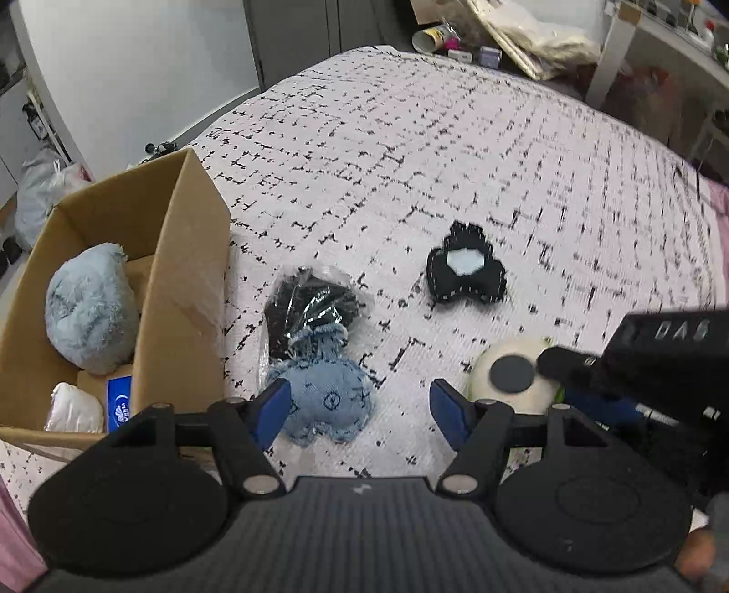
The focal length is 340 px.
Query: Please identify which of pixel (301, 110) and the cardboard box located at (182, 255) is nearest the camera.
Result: cardboard box located at (182, 255)
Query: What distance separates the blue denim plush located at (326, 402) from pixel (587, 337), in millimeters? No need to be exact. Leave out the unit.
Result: 175
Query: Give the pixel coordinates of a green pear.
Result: Not visible.
